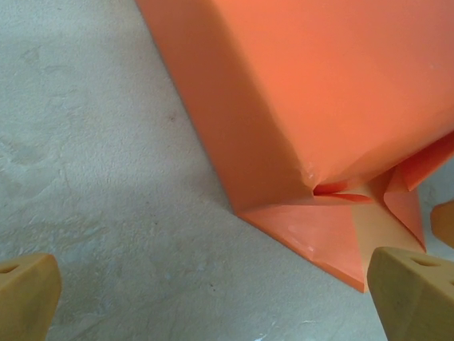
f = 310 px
(1) What is the two-direction offset between the gripper axis and the orange paper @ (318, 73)?
Solution: 4.1 cm to the right; 4.7 cm up
(2) Depth estimate for the orange paper, please.
Solution: 11.8 cm
